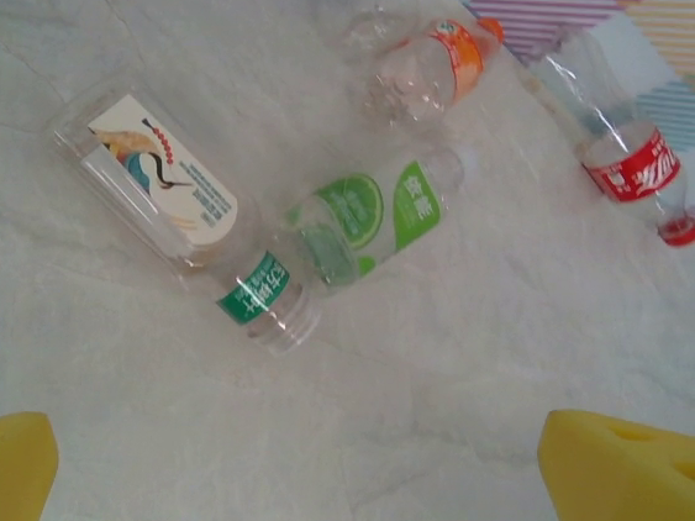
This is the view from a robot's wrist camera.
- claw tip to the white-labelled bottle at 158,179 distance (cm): 16
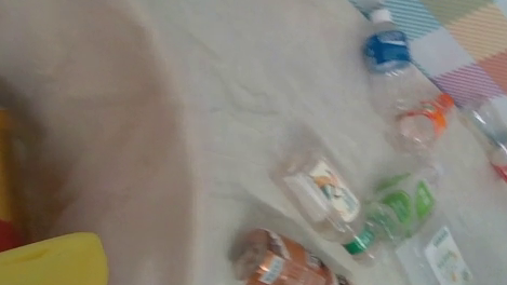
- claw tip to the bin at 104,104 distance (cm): 15
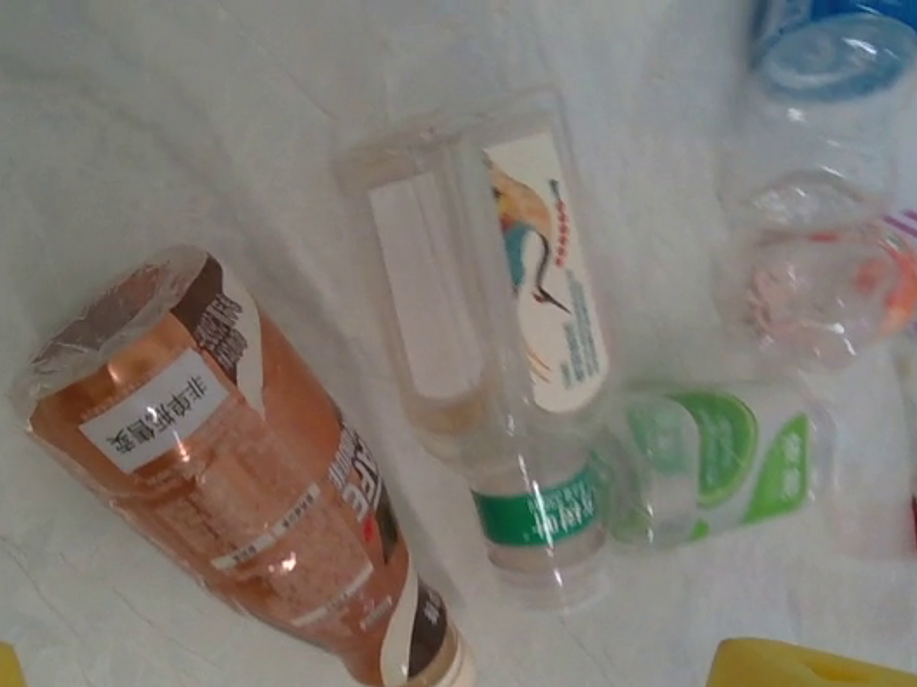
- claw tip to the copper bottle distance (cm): 6
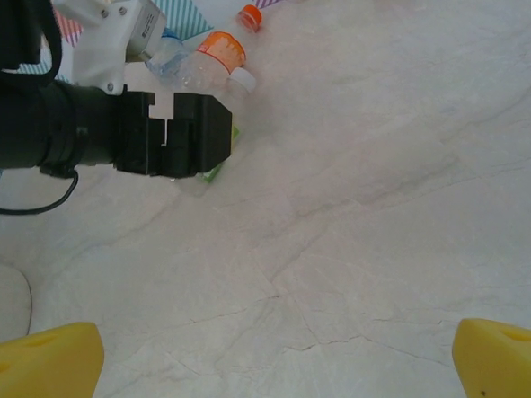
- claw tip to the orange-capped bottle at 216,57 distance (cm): 42
